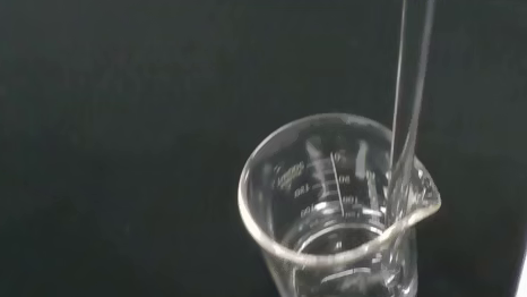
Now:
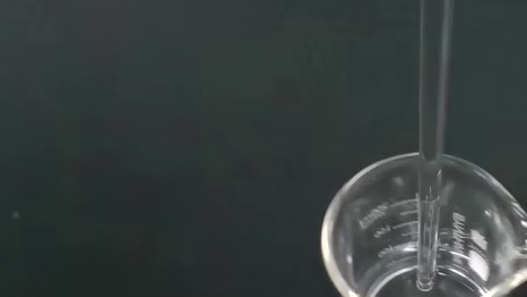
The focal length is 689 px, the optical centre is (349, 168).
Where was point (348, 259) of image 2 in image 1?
[269, 215]
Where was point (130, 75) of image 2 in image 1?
[69, 60]
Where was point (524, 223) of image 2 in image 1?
[420, 173]
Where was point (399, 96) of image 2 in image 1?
[328, 76]
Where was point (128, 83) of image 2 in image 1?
[67, 67]
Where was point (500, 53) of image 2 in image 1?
[421, 36]
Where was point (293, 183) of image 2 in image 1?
[226, 157]
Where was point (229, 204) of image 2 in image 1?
[164, 178]
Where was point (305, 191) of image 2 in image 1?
[238, 164]
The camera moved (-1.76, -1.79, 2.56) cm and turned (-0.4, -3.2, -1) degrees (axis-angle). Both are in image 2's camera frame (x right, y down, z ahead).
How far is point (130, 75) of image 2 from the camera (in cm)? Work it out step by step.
Same point in image 1: (69, 60)
Lens distortion: small
With the camera's turn undone = (69, 60) rotated by (0.4, 3.2, 1) degrees = (115, 53)
Parallax in y = 53 − 75 = -22 px
Pixels from centre = 53 − 168 = -115 px
Depth = (focal length × move down − pixels from centre × move ahead) / parallax = (689 × (-1.79) − (-115) × 2.56) / (-22) = (-1233.31 − (-294.4)) / (-22) = -938.91 / (-22) = 42.7 cm
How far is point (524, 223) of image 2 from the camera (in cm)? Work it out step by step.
Same point in image 1: (420, 173)
Lens distortion: small
With the camera's turn undone = (420, 173) rotated by (0.4, 3.2, 1) degrees = (459, 170)
Parallax in x = 459 − 524 = -65 px
Pixels from centre = 459 − 349 = 110 px
Depth = (focal length × move right − pixels from centre × move ahead) / parallax = (689 × (-1.76) − 110 × 2.56) / (-65) = (-1212.64 − 281.6) / (-65) = -1494.24 / (-65) = 23.0 cm
